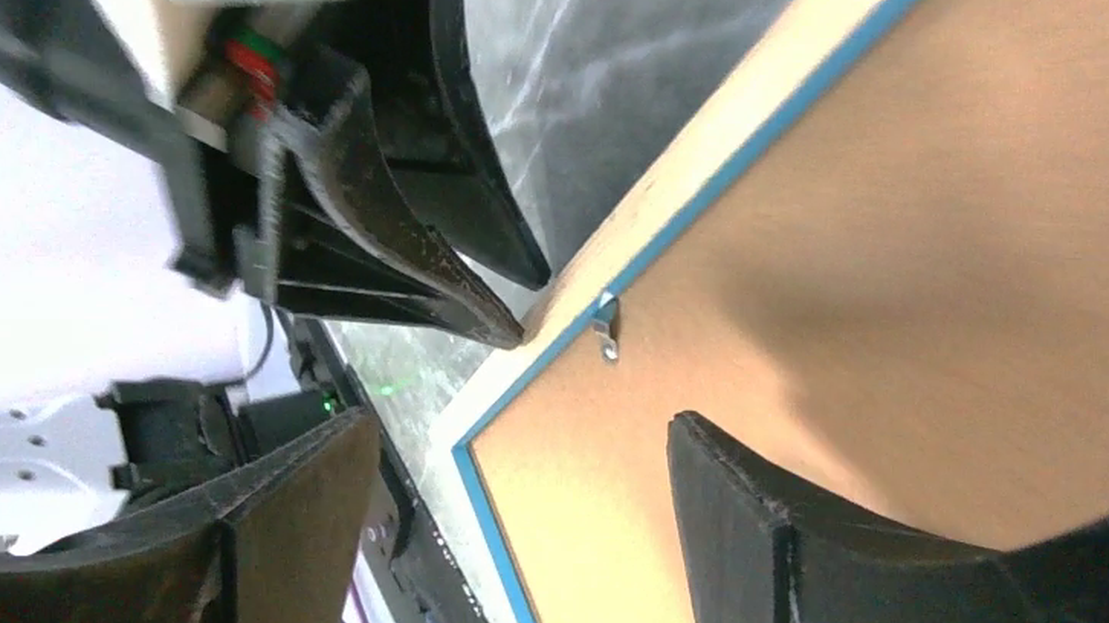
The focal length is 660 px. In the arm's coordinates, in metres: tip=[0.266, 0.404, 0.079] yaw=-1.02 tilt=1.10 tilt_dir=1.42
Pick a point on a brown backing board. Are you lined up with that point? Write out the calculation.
Brown backing board: at (906, 312)
Going straight down, the gripper lands at: (712, 377)
Gap right in the image ≈ 0.048 m
Gap up in the image ≈ 0.027 m
Image right, in the arm's axes = (cos(yaw), sin(yaw)) = (cos(-1.02), sin(-1.02)) = (0.523, -0.852)
Image up, in the arm's axes = (-sin(yaw), cos(yaw)) = (0.852, 0.523)
Move = gap right × image right + gap up × image up = 0.048 × (0.523, -0.852) + 0.027 × (0.852, 0.523) = (0.048, -0.027) m
New position = tip + move = (0.266, 0.404) + (0.048, -0.027) = (0.314, 0.377) m
Distance to move = √(0.048² + (-0.027)²) = 0.055 m
Lined up (within 0.02 m)? 0.055 ≥ 0.02, so no
